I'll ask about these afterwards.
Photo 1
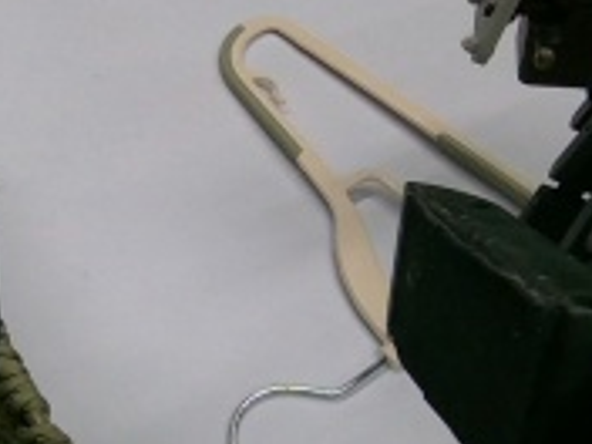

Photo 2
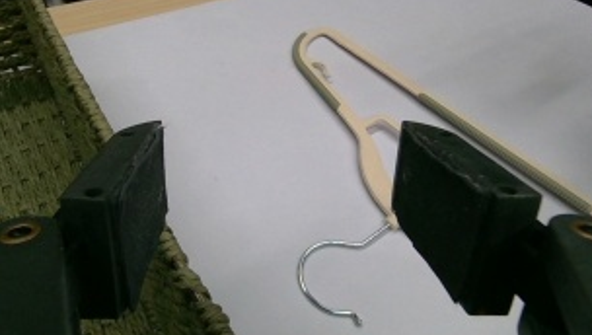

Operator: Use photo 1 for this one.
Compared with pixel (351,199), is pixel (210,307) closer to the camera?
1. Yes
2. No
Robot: 1
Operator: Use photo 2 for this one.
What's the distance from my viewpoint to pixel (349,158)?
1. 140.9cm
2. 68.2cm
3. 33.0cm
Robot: 3
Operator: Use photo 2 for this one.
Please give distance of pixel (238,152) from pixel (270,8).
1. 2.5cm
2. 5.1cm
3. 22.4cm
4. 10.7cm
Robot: 3
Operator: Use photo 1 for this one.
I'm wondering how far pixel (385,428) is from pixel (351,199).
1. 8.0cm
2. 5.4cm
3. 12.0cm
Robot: 3
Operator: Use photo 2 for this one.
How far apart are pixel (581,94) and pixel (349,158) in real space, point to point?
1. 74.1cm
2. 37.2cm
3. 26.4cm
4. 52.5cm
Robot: 3
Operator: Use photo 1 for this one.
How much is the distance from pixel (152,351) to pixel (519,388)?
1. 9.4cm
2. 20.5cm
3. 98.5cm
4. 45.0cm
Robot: 2
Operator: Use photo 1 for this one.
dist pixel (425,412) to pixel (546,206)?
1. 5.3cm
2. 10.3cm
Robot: 2
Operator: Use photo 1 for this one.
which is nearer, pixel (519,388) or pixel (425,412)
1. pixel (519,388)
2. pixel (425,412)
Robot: 1
